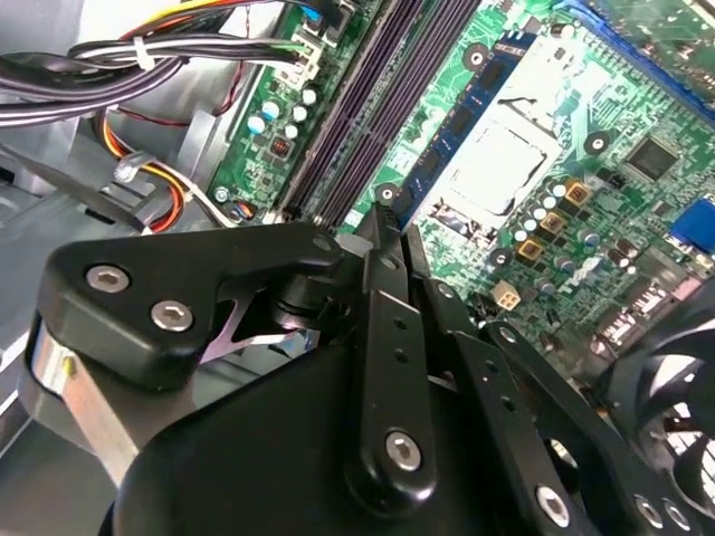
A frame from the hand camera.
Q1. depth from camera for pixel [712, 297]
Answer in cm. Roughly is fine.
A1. 19 centimetres.

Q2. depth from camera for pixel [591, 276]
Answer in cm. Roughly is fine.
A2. 25 centimetres.

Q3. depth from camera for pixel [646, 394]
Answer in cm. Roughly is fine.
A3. 20 centimetres.

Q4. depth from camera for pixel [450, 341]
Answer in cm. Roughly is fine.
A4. 10 centimetres.

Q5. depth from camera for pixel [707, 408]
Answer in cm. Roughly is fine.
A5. 17 centimetres.

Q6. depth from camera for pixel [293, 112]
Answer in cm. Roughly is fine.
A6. 20 centimetres.

